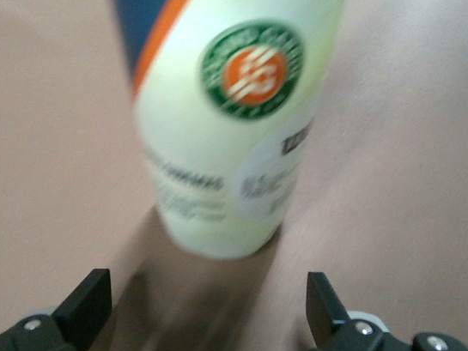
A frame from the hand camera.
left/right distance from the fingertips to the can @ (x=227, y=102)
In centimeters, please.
1.0 cm to the right

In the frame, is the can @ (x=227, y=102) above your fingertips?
Yes

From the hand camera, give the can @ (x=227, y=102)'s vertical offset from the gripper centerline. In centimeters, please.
8.6 cm up

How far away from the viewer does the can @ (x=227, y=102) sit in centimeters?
Around 9.5 cm

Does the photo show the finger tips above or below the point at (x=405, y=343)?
Above

